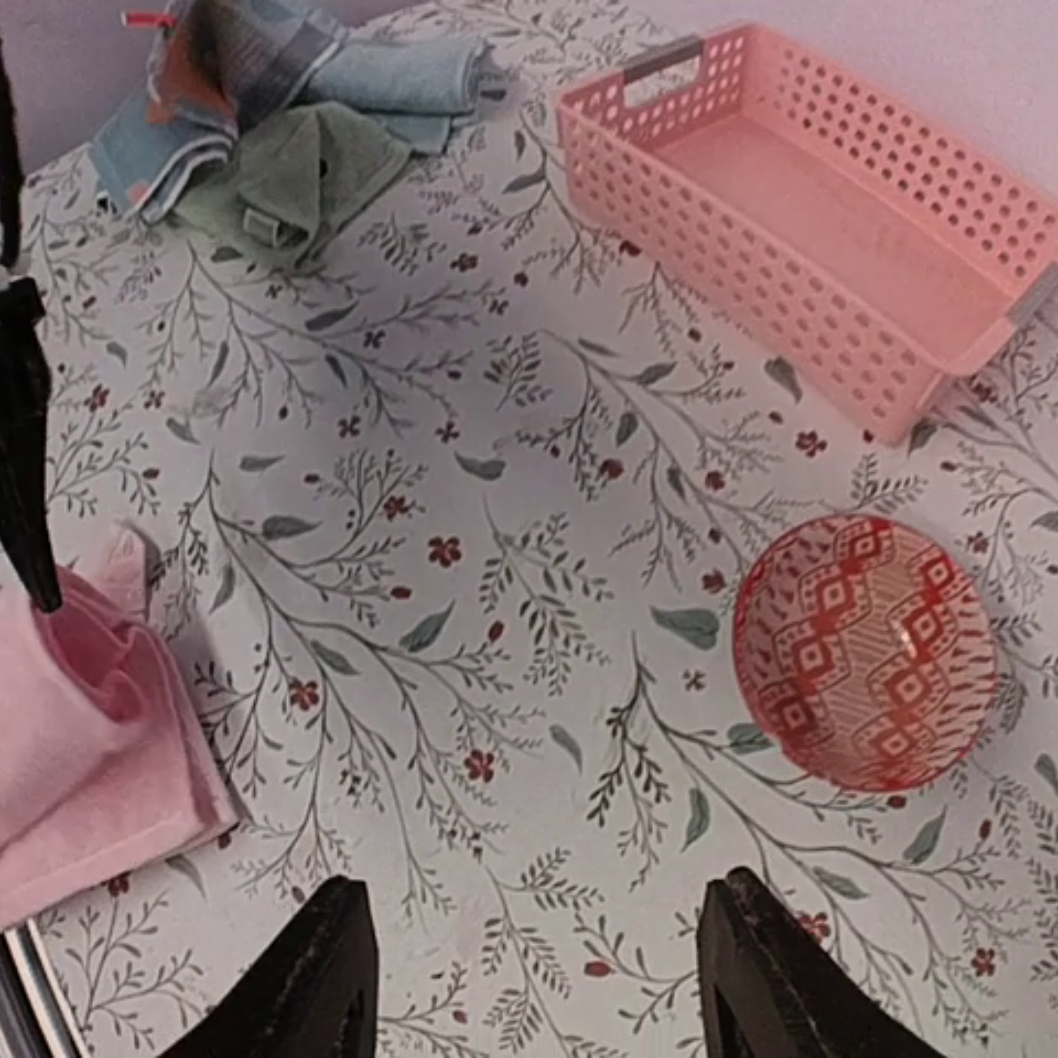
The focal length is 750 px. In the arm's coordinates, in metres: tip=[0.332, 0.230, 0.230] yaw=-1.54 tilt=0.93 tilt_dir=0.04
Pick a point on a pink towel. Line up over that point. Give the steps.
Pink towel: pixel (51, 770)
Spot straight below the gripper: (547, 898)
Offset right in the picture ≈ -0.206 m
Offset up in the picture ≈ 0.038 m
Picture right, in the arm's axes = (cos(yaw), sin(yaw)) = (cos(-1.54), sin(-1.54)) = (0.031, -1.000)
Picture up, in the arm's axes = (-sin(yaw), cos(yaw)) = (1.000, 0.031)
Move = offset right · picture right + offset up · picture up = -0.206 · (0.031, -1.000) + 0.038 · (1.000, 0.031) = (0.032, 0.207) m
Target = tip + move = (0.332, 0.230) + (0.032, 0.207) = (0.364, 0.437) m
Length of the move = √(0.032² + 0.207²) = 0.209 m
Lined up to begin with (within 0.02 m)? 0.209 ≥ 0.02, so no
